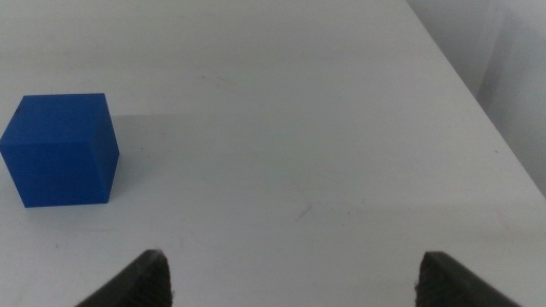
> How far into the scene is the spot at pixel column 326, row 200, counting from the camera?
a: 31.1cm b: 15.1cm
a
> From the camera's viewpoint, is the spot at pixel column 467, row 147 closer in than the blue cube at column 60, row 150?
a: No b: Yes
a
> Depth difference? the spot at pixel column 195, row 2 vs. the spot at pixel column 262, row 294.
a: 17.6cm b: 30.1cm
b
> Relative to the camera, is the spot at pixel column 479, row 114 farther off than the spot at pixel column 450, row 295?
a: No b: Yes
b
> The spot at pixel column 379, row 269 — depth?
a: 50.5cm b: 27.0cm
b
